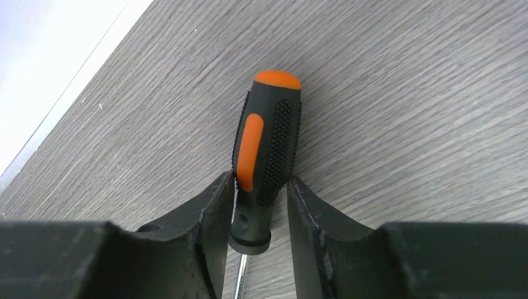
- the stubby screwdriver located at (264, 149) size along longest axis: 9.8 cm.
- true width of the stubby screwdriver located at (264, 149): 3.1 cm.
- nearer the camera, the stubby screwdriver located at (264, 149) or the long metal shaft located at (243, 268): The stubby screwdriver.
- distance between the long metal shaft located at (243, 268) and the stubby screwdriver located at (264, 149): 9.0 cm.
